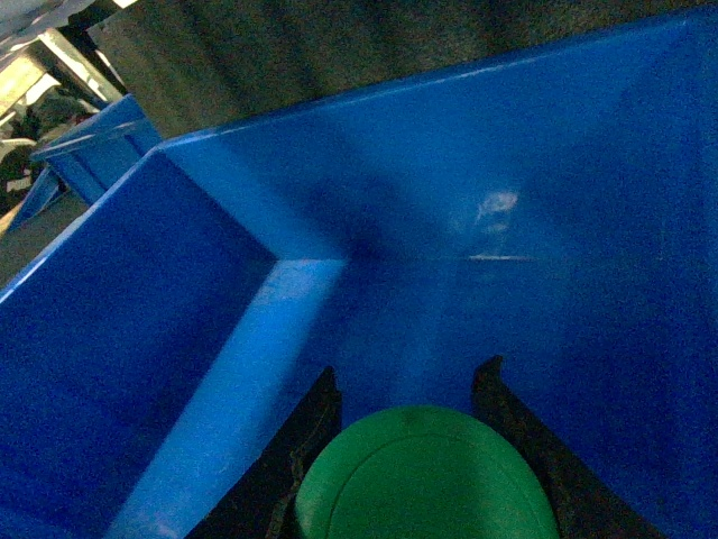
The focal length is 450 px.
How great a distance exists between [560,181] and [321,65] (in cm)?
18.8

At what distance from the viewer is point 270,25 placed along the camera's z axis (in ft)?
1.047

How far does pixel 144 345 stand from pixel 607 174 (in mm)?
421

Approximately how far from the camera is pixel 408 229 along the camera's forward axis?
0.395 m

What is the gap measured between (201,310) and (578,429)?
0.380 meters

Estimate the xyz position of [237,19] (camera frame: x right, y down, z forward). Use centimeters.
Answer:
(-9.2, -18.9, 32.8)

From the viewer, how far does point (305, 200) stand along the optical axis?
1.374ft

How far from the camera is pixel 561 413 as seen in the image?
28.0 centimetres

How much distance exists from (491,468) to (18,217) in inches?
62.33

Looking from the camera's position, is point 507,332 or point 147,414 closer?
point 507,332

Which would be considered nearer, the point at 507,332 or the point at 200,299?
the point at 507,332

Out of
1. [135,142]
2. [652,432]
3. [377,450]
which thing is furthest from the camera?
[135,142]

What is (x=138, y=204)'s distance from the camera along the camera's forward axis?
43.2cm

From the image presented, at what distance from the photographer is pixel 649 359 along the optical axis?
275 mm

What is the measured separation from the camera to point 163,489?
1.236 feet

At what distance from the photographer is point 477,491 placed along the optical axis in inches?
2.48

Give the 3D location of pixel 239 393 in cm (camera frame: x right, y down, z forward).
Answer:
(-11.3, 10.7, 41.1)

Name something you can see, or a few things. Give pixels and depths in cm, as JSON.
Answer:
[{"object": "green cap", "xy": [426, 477], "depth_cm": 6.8}]
